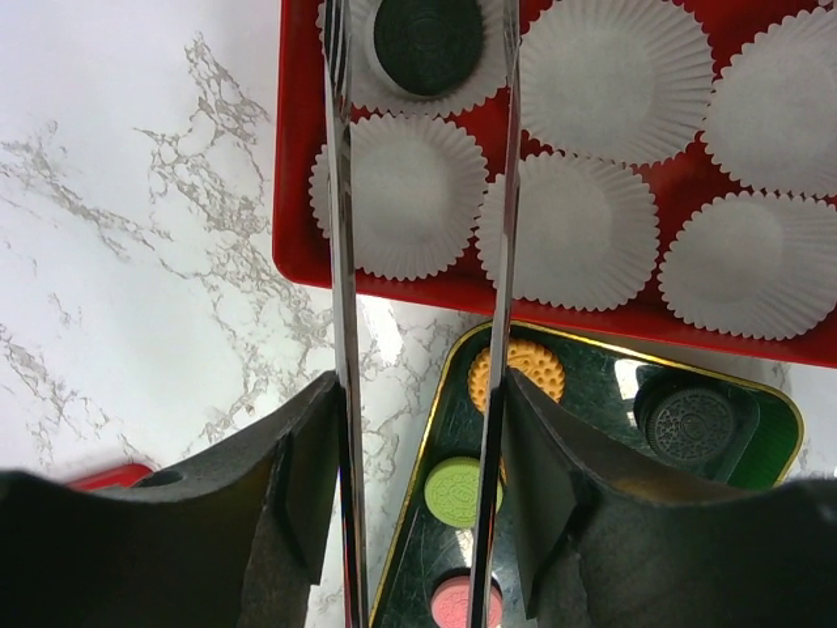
With respect to the picture, does the red tray at pixel column 687, row 182 head down or up to reach the pink cookie at pixel column 449, row 605?
A: up B: down
B
Can you tell me which way the gripper should slide sideways to line up with the red tray at pixel column 687, row 182?
A: right B: left
A
To close up the space between the gripper and the pink cookie at pixel column 449, row 605, which way should the gripper move sideways?
A: right B: left
A
